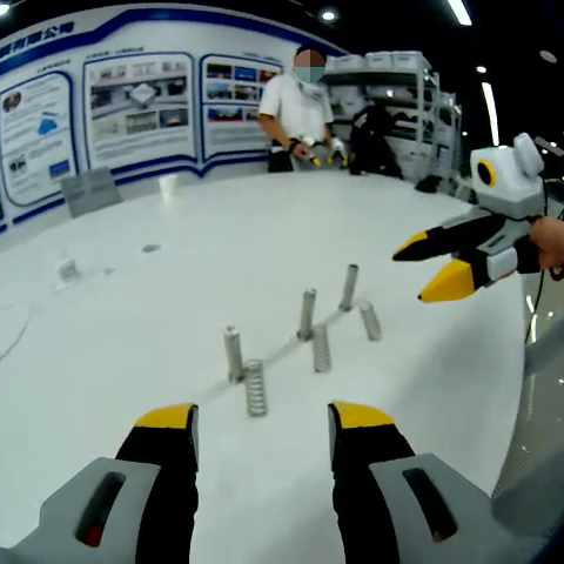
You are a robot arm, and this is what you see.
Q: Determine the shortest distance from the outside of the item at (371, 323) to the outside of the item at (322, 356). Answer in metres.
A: Around 0.046 m
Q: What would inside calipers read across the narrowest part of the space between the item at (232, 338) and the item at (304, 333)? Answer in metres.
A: Around 0.071 m
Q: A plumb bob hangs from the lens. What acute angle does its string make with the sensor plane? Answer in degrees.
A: Around 33 degrees
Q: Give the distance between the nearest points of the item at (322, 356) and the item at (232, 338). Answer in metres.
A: Around 0.065 m
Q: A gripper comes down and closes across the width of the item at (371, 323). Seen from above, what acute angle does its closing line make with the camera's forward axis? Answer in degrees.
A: Around 89 degrees
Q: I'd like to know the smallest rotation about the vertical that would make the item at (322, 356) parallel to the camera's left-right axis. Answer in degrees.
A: Around 86 degrees
